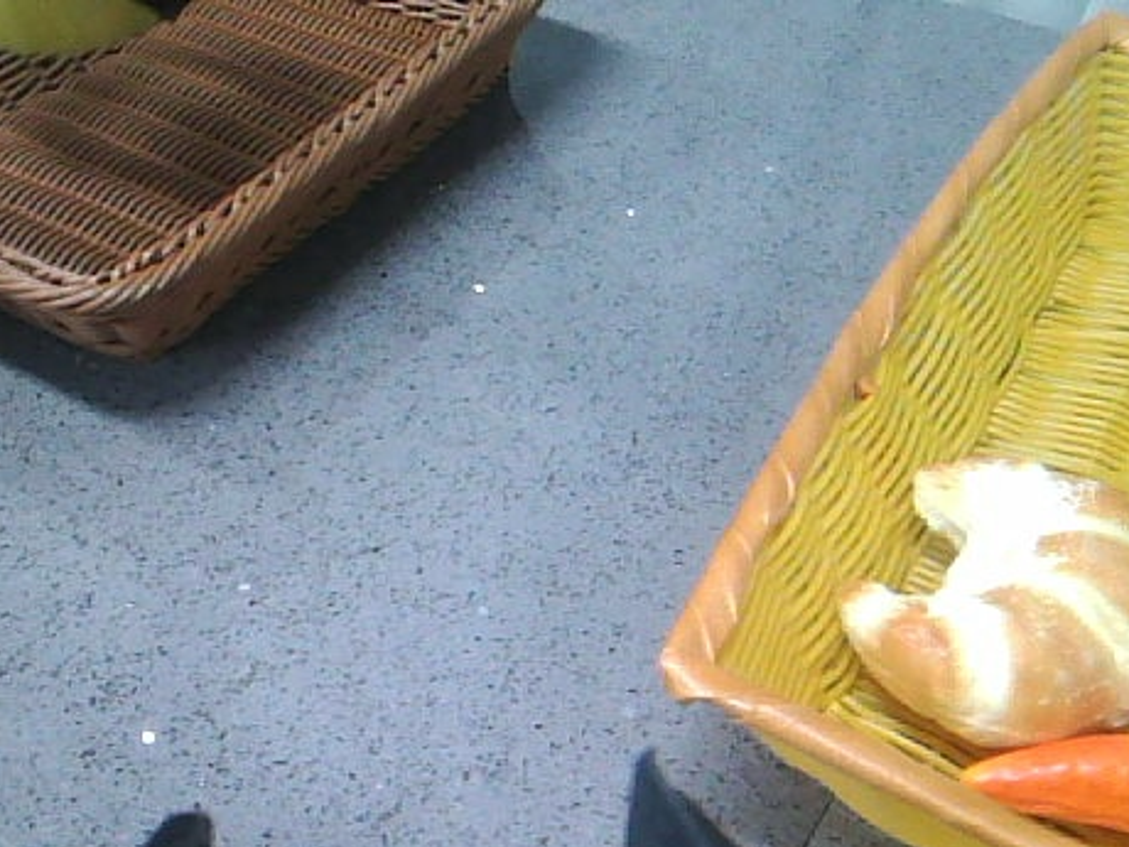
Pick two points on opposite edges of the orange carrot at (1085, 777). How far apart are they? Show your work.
Real size ≈ 2.3 cm
Opposite edges: (1076, 822), (1094, 734)
Size in the image = √((1094 − 1076)² + (822 − 734)²) = 90 px
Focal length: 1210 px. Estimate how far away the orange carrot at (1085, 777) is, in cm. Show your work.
Depth = focal length × real size ÷ size in the image = 1210 × 2.3 ÷ 90 = 30.9 cm
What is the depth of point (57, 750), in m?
0.367
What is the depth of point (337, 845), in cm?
34.4
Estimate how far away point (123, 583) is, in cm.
40.9
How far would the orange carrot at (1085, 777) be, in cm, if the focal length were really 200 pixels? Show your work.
Depth = focal length × real size ÷ size in the image = 200 × 2.3 ÷ 90 = 5.1 cm
